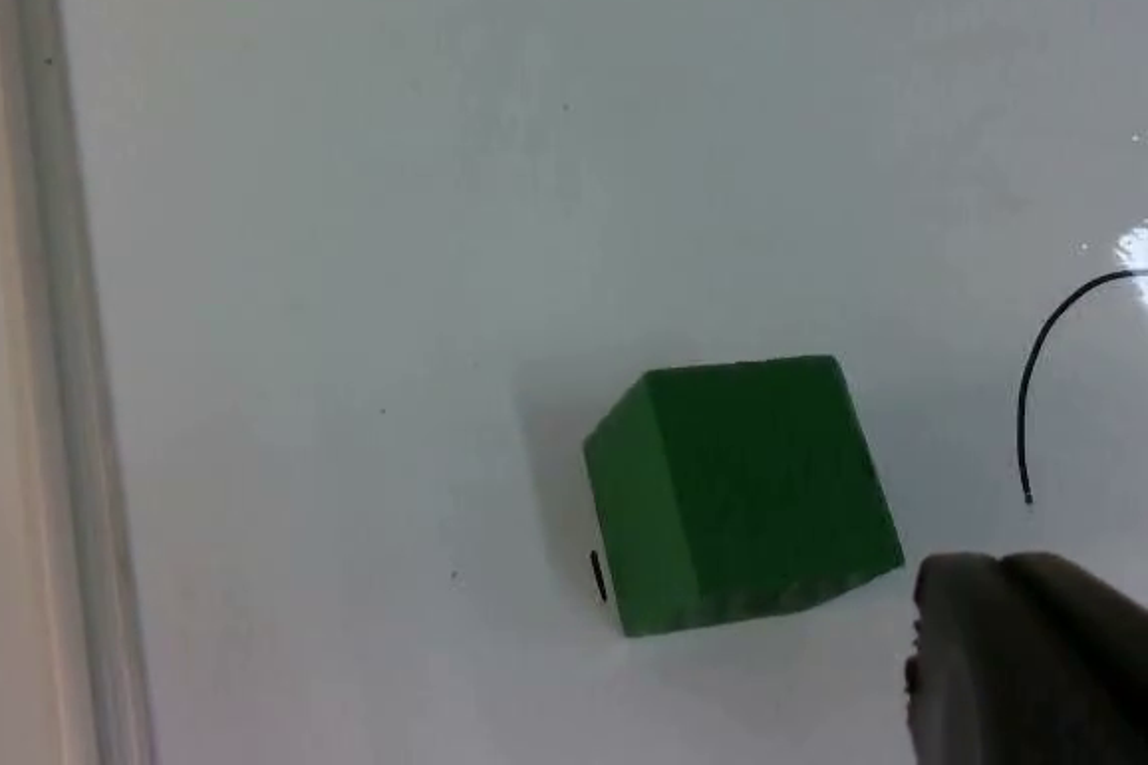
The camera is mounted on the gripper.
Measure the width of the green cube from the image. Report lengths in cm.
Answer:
7.0
